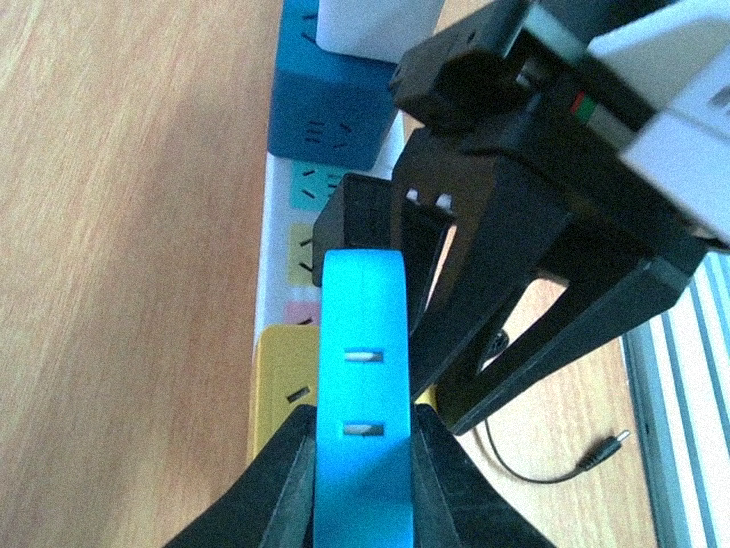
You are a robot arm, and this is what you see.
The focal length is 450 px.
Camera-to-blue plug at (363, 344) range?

81 mm.

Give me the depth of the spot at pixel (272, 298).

210 mm.

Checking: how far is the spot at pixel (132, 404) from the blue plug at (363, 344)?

170 mm.

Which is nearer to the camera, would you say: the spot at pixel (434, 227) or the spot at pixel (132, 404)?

The spot at pixel (434, 227).

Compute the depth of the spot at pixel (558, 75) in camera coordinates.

94 mm.

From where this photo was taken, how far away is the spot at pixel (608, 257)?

120 mm.

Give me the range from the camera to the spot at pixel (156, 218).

242 mm.

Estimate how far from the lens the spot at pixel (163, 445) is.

202 mm.

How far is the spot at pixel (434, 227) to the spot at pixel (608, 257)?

51 mm.

